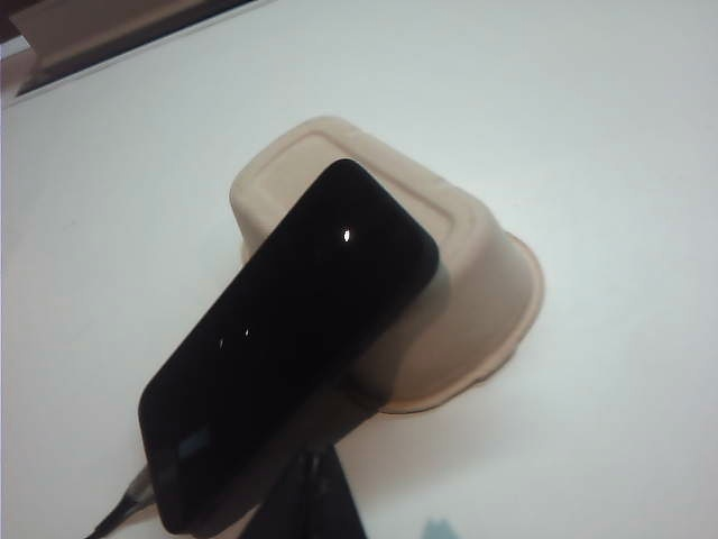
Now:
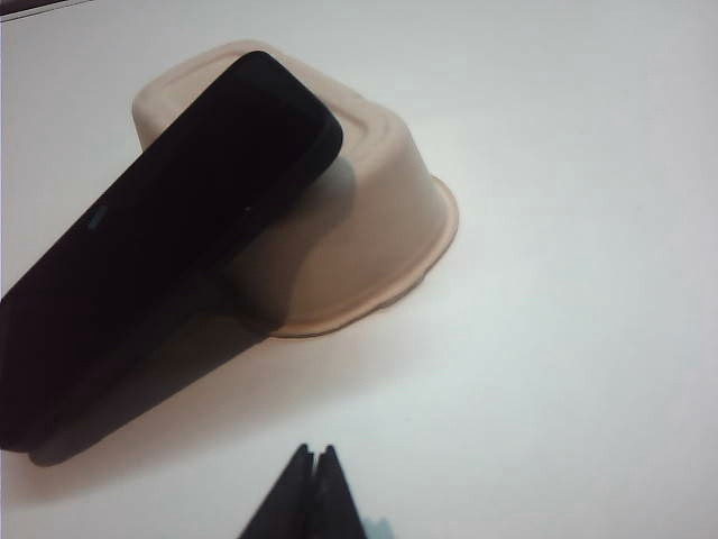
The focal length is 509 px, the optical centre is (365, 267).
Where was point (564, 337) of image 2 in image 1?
[661, 412]
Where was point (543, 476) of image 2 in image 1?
out of view
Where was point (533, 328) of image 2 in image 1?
[629, 403]
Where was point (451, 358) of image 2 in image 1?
[552, 435]
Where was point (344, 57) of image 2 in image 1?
[409, 103]
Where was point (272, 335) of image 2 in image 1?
[379, 411]
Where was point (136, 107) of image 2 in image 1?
[233, 198]
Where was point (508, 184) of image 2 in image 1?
[590, 243]
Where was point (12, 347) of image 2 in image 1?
[165, 438]
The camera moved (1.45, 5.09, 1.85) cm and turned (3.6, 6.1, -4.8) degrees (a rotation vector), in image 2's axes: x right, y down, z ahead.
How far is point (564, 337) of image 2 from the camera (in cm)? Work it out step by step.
Same point in image 1: (661, 412)
Lens distortion: small
With the camera's turn undone = (661, 412) rotated by (-3.6, -6.1, 4.8) degrees = (584, 460)
Shift in y = 460 - 337 = 123 px
Pixels from centre = 460 - 267 = 193 px
Depth = (focal length * move down - pixels from centre * move ahead) / shift = (509 * 5.09 - 193 * 1.85) / 123 = (2590.81 - 357.05) / 123 = 2233.76 / 123 = 18.2 cm
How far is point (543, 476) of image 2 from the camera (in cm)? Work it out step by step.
Same point in image 1: out of view, so can't triangulate
Depth: about 15.5 cm
